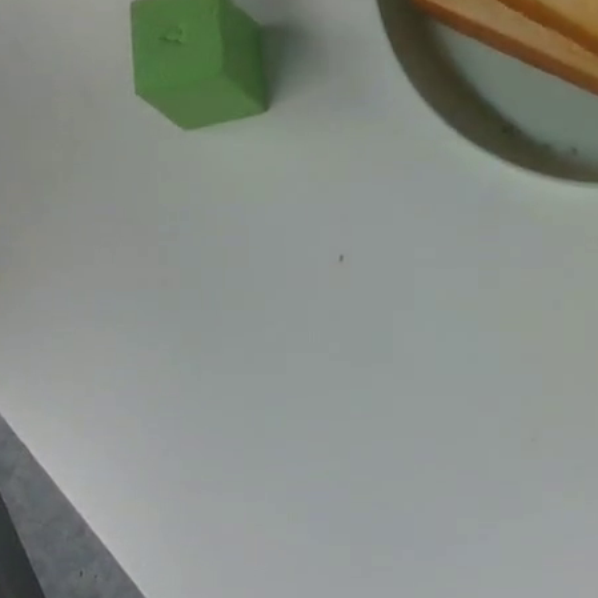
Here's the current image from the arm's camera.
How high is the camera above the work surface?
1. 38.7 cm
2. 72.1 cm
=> 1.
